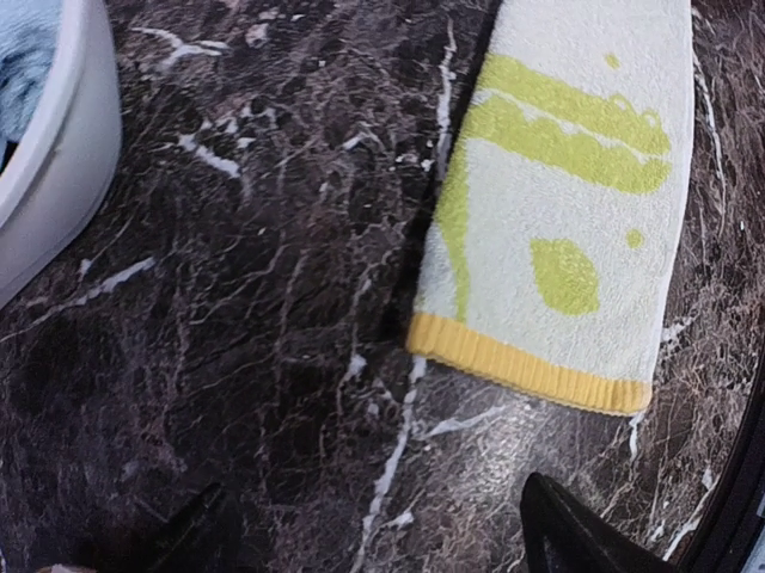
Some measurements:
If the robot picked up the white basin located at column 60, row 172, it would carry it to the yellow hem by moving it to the right in the frame.
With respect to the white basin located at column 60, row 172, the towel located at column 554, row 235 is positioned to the right in the frame.
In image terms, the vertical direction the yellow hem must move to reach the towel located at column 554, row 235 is up.
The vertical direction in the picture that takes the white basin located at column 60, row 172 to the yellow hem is down.
